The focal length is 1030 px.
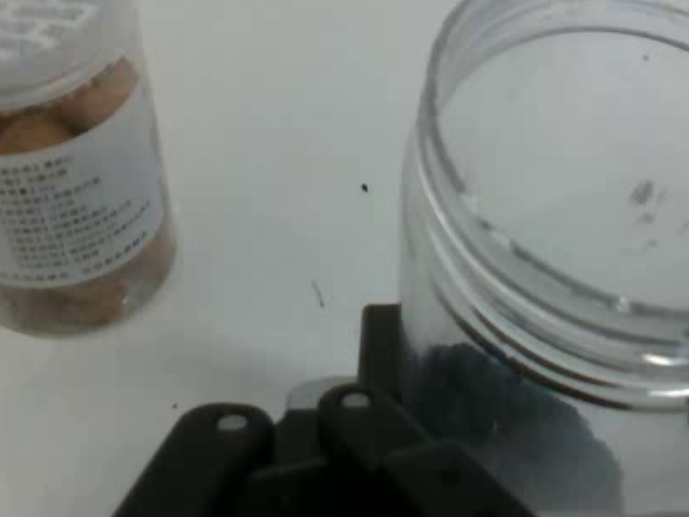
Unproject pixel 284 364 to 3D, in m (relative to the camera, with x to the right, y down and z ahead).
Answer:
(-0.018, 0.032, 0.315)

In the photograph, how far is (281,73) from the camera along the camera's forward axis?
381 mm

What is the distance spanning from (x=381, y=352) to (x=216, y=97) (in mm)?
221

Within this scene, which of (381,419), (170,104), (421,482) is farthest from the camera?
(170,104)

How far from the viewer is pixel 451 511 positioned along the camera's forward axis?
0.109 meters

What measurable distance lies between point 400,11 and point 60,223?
0.609ft

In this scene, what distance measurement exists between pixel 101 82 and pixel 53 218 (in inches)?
1.67

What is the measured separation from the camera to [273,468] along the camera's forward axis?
13.7 centimetres

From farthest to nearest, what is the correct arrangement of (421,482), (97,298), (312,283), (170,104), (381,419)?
1. (170,104)
2. (312,283)
3. (97,298)
4. (381,419)
5. (421,482)

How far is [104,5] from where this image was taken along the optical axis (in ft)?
0.761

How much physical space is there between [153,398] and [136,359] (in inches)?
0.57

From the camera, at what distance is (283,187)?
352 millimetres

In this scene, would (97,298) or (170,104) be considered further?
(170,104)

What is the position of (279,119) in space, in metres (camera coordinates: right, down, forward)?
(-0.023, -0.050, 0.369)

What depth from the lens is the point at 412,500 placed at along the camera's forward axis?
0.112 m

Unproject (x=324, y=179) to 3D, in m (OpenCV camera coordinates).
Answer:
(-0.007, -0.027, 0.355)

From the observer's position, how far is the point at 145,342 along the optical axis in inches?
12.51

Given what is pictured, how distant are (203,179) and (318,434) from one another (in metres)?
0.219

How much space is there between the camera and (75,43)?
0.751 feet

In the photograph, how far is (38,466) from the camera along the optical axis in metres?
0.295

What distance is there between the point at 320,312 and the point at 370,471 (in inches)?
7.94

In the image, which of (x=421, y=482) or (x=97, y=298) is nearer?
(x=421, y=482)
